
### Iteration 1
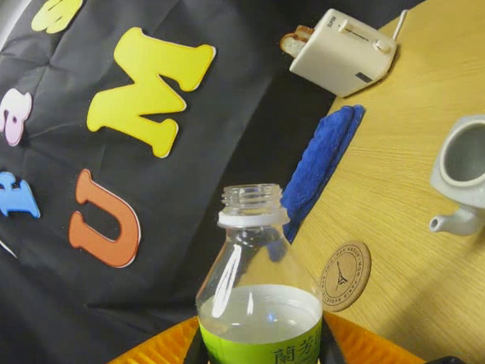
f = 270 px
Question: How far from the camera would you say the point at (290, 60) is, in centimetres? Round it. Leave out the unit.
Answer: 56


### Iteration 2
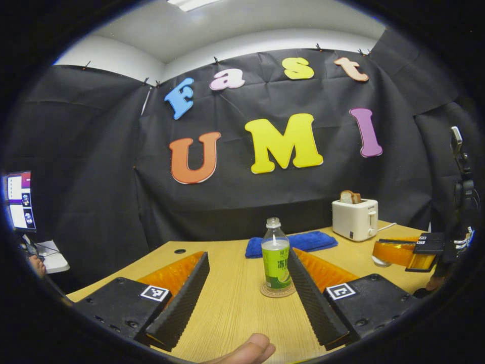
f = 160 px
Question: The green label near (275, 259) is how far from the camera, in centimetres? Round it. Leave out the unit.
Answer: 27

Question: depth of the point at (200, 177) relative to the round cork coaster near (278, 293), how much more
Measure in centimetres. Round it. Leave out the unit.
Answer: 50

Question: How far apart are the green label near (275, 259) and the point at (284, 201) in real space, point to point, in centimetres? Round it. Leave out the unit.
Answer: 42


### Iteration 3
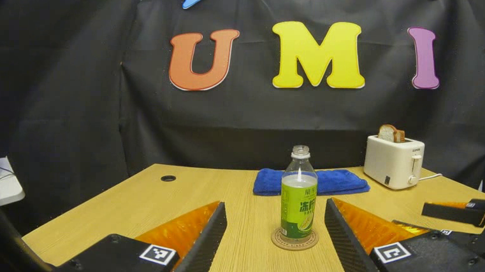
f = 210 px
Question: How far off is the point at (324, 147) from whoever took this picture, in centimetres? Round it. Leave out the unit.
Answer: 66

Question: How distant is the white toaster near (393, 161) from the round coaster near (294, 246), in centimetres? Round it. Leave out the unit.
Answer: 39

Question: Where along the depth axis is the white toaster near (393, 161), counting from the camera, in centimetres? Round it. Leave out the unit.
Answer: 45

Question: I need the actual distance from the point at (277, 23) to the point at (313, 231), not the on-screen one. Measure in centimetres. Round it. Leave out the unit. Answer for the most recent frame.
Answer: 76


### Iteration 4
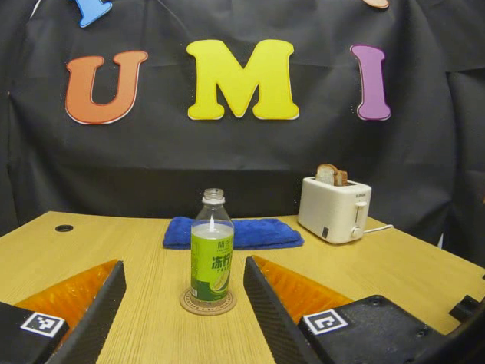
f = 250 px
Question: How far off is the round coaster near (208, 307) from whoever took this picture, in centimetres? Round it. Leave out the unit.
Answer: 31

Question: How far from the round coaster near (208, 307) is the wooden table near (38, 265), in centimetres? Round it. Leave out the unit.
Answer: 33

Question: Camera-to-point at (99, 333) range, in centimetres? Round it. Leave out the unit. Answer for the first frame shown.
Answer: 67

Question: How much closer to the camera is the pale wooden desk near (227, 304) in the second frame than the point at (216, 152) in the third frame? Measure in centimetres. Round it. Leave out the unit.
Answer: 51

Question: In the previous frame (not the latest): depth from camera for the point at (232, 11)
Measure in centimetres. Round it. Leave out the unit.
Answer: 70

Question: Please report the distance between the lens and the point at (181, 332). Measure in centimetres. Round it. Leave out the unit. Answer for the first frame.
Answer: 11

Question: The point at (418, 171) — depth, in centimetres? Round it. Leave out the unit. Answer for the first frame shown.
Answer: 23

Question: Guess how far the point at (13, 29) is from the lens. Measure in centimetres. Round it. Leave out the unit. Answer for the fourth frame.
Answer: 45

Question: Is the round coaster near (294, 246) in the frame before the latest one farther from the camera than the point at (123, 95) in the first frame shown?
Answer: No.

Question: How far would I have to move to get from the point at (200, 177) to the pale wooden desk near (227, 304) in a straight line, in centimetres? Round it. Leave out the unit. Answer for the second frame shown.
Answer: 63

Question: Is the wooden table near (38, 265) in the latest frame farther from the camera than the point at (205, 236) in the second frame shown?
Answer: No.

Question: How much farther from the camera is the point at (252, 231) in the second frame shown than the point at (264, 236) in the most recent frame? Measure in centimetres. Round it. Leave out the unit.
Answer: 13

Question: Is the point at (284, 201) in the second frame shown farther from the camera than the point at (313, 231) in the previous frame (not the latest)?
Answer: Yes.

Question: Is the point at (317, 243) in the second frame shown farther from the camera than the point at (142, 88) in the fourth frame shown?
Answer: No.

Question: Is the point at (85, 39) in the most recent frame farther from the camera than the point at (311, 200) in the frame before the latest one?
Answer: Yes.

